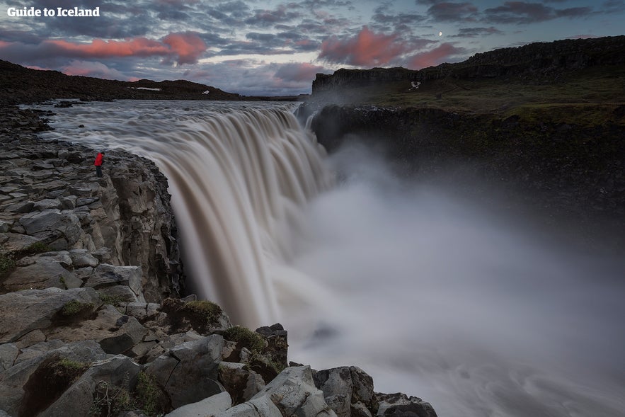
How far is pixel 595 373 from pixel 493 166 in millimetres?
25668

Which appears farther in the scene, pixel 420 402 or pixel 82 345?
pixel 420 402

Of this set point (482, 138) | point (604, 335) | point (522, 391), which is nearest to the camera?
point (522, 391)

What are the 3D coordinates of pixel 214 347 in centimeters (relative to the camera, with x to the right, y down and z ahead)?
(-174, 249, 575)

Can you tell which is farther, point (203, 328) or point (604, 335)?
point (604, 335)

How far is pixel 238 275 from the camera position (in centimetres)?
1664

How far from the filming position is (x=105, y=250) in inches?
361

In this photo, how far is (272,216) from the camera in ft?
88.2

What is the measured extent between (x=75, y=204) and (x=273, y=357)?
308 inches

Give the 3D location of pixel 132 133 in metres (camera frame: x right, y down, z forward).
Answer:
(-12.88, -5.38, 23.11)

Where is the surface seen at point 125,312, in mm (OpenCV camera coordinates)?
(-4103, 2284, 7082)

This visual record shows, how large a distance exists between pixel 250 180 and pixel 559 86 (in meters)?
60.4

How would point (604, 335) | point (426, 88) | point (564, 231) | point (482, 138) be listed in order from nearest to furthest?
point (604, 335), point (564, 231), point (482, 138), point (426, 88)

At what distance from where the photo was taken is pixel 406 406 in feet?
25.8

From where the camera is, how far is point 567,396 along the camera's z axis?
15.0 m

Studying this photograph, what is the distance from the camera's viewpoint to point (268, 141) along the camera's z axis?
35250 mm

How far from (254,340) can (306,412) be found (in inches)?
93.9

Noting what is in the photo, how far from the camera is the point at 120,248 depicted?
11492 mm

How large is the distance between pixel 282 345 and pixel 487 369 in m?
13.1

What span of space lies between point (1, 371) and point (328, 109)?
159 ft

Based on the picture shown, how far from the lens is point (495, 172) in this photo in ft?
124

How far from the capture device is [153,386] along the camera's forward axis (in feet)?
15.9

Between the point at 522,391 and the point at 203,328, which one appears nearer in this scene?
the point at 203,328
